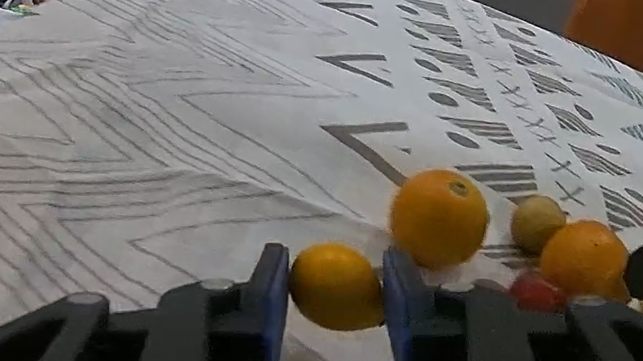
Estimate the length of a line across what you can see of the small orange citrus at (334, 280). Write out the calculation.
Actual size ≈ 2.1 cm
Edge pixels: (331, 242), (339, 331)
Apparent size = √((339 - 331)² + (331 - 242)²) = 89 px
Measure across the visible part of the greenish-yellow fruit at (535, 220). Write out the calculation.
Actual size ≈ 2.7 cm
Edge pixels: (514, 245), (554, 199)
Apparent size = √((554 - 514)² + (245 - 199)²) = 61 px
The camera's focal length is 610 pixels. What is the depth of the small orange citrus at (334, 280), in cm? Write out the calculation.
Depth = focal length × actual size / apparent size = 610 × 2.1 / 89 = 14.4 cm
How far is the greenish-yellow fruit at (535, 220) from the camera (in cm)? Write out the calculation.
Depth = focal length × actual size / apparent size = 610 × 2.7 / 61 = 27.0 cm
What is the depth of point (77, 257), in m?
0.172
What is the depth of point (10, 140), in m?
0.199
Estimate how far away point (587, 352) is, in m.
0.082
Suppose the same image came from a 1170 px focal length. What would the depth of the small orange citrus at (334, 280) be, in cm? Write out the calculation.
Depth = focal length × actual size / apparent size = 1170 × 2.1 / 89 = 27.6 cm
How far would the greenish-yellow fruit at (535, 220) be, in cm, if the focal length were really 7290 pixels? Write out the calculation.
Depth = focal length × actual size / apparent size = 7290 × 2.7 / 61 = 322.7 cm
